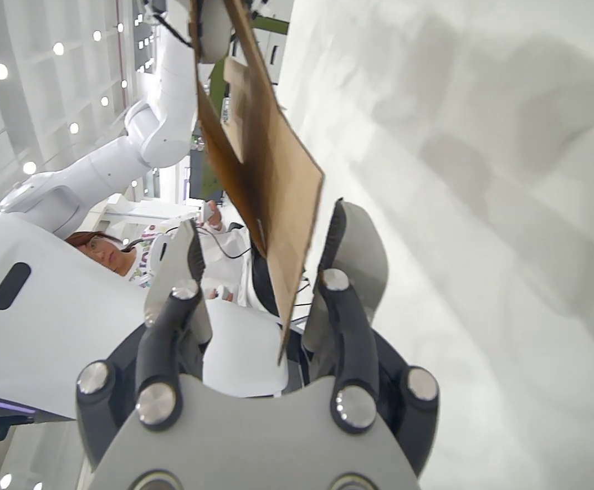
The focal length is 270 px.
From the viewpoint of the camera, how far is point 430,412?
71 mm

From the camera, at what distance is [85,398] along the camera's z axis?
5.9cm

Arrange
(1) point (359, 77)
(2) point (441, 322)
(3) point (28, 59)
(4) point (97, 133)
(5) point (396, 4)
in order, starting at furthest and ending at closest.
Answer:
(4) point (97, 133), (3) point (28, 59), (1) point (359, 77), (5) point (396, 4), (2) point (441, 322)

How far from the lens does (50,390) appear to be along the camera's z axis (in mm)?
296

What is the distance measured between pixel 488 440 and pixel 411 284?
10.0cm

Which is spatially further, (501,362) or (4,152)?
(4,152)

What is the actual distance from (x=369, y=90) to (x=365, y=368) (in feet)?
0.917

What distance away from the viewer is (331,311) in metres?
0.083

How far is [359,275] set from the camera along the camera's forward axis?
9.5cm

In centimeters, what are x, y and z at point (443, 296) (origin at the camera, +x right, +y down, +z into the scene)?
(9.5, 3.4, 18.3)

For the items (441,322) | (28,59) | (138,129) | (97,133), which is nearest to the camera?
(441,322)

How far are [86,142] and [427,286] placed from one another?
7320mm

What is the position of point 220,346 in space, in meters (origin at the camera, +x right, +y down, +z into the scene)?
(-0.131, 0.172, 0.446)

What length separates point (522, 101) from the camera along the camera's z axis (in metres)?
0.131

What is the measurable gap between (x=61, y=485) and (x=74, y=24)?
318.45 inches

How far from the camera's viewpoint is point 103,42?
487.1 cm

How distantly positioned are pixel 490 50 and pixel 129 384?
0.756 ft

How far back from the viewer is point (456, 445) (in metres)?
0.169

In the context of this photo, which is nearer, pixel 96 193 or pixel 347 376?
pixel 347 376

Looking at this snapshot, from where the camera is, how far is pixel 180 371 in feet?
0.218

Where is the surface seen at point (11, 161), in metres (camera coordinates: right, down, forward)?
(-4.786, -1.366, 3.573)

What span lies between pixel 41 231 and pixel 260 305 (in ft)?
2.147

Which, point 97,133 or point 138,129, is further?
point 97,133
